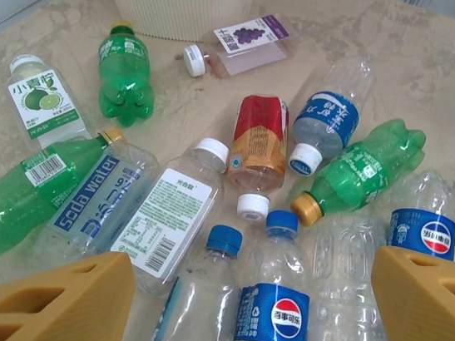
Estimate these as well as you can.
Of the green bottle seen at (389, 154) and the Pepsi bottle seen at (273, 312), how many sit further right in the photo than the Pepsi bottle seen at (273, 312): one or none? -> one
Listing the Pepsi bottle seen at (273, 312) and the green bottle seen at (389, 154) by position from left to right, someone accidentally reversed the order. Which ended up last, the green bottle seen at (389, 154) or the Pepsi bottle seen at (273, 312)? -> the Pepsi bottle
